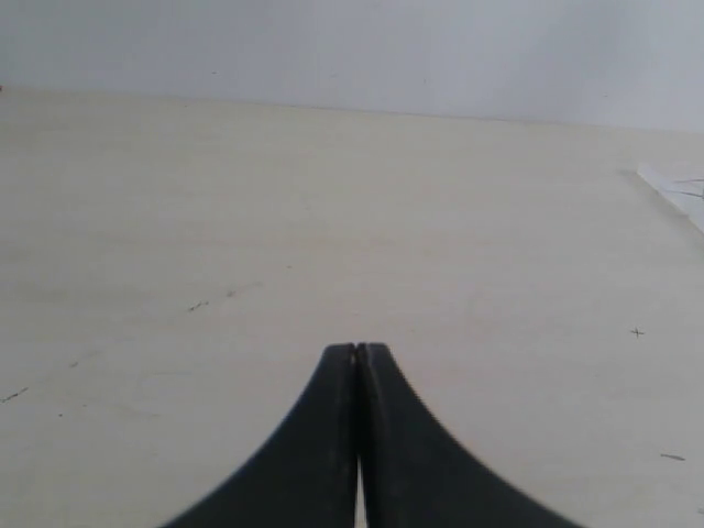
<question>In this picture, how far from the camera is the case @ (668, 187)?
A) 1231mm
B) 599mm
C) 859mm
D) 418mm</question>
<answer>B</answer>
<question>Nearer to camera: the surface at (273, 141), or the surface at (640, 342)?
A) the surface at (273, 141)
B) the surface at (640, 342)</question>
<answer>B</answer>
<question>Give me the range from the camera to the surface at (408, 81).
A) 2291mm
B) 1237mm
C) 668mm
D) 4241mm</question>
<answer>C</answer>
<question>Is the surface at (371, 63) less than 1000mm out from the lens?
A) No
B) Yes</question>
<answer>B</answer>
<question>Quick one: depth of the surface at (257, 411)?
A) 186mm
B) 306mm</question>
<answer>B</answer>
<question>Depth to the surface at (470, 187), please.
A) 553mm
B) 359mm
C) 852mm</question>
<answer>A</answer>
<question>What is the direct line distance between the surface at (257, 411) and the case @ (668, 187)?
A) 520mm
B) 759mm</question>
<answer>A</answer>
